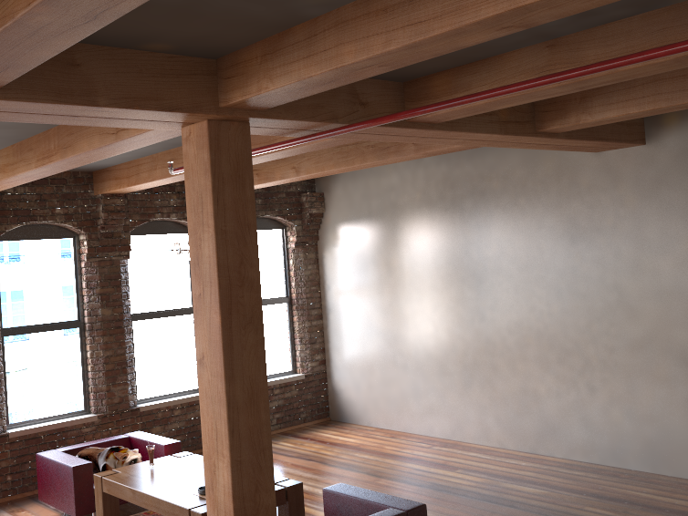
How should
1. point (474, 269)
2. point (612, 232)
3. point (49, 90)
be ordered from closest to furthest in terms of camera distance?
point (49, 90) < point (612, 232) < point (474, 269)

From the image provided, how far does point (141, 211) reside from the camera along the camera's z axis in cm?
941

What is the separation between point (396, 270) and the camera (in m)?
10.1

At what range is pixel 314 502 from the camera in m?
7.53

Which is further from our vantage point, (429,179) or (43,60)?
(429,179)

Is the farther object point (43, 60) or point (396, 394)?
point (396, 394)

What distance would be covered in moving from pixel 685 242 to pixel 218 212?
4684 mm

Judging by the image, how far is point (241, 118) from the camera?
4.58m

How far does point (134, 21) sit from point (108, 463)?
5001mm

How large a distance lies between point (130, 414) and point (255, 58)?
6178 millimetres

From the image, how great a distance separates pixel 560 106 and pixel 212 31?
3.25 metres

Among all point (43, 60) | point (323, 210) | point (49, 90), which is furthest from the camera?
point (323, 210)

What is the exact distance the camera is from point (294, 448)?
972 cm

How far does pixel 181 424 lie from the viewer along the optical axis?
969cm

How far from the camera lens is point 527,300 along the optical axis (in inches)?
339

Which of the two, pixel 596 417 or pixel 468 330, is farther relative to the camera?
pixel 468 330

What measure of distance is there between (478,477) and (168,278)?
4377 mm

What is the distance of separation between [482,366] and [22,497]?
5074mm

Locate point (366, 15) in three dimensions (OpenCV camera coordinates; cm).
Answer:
(10, -106, 350)

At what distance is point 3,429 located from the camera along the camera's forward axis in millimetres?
8406

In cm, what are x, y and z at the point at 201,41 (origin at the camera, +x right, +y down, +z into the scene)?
(-72, -109, 402)

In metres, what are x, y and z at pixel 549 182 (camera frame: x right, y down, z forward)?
(2.12, -0.78, 8.31)

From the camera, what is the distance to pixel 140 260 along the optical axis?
31.6 ft
